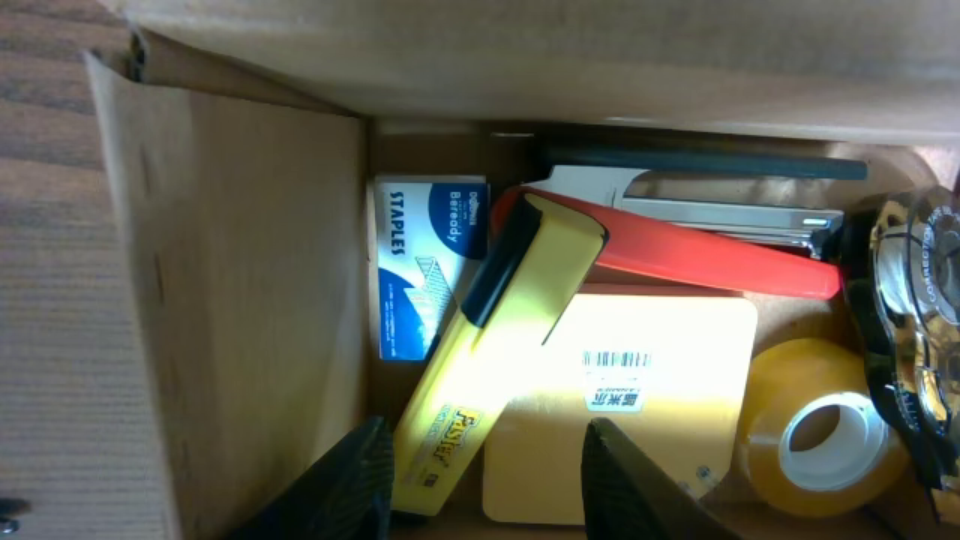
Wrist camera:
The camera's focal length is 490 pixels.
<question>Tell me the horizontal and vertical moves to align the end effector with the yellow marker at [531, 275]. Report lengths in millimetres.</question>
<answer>12 millimetres right and 23 millimetres up to line up with the yellow marker.</answer>
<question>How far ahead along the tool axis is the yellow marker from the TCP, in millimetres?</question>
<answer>28 millimetres in the pointing direction.</answer>
